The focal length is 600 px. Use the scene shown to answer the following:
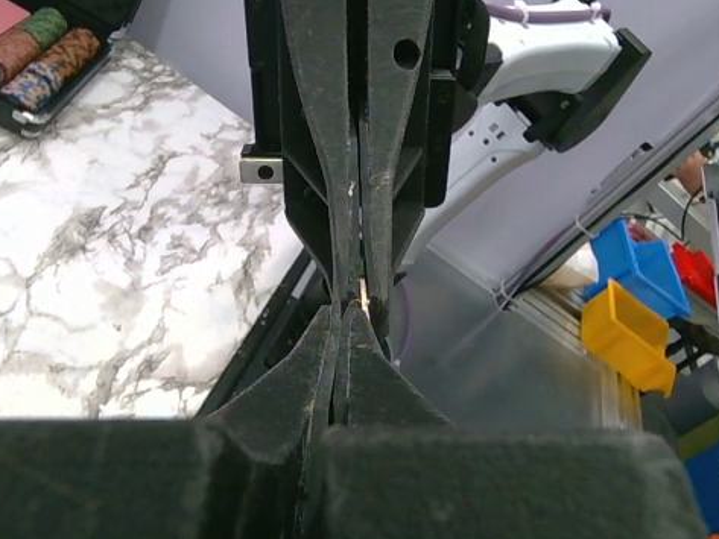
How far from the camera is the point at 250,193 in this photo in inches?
31.33

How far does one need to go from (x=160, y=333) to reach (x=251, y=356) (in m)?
0.10

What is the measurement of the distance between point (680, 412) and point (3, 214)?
2793 mm

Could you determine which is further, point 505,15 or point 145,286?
point 145,286

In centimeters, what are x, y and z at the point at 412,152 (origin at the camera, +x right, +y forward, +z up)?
(1.9, 20.7, 4.1)

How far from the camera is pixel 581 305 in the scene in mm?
1089

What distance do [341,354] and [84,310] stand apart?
0.53 metres

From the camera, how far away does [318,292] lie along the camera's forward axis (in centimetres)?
72.1

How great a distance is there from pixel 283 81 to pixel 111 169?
22.34 inches

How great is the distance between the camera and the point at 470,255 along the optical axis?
957 mm

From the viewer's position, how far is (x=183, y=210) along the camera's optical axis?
28.08 inches

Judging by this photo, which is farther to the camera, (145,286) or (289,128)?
(145,286)

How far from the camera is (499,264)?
3.132 ft

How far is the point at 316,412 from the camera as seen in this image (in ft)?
0.28

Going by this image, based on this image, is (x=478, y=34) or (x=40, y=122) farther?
(x=40, y=122)

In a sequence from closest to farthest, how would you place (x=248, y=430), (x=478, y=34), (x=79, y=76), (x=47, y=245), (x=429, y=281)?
1. (x=248, y=430)
2. (x=478, y=34)
3. (x=47, y=245)
4. (x=79, y=76)
5. (x=429, y=281)

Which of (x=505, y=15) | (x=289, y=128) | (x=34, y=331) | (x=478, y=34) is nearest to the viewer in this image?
(x=289, y=128)

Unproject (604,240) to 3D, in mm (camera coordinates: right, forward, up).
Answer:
(471, 1133, 56)

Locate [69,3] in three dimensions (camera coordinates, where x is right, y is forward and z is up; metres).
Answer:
(-0.377, 0.759, 0.345)

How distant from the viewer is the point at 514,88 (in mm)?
415

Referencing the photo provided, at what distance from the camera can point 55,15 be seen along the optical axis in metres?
0.73

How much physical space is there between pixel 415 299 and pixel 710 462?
6.457ft

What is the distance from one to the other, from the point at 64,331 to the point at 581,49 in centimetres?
50.1
